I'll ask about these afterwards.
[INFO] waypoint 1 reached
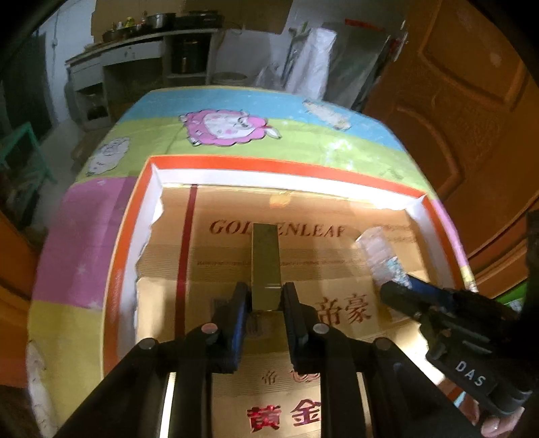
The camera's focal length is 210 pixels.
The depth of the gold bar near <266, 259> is 12.6cm.
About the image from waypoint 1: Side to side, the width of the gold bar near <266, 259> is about 1.7cm.
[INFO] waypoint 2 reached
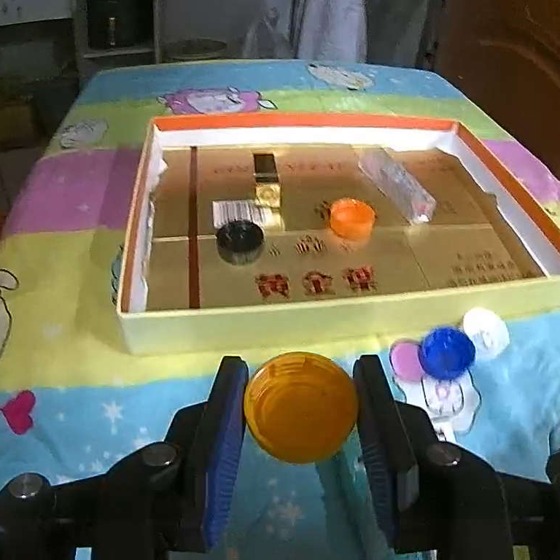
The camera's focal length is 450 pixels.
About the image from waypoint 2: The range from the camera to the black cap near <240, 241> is 27.6cm.
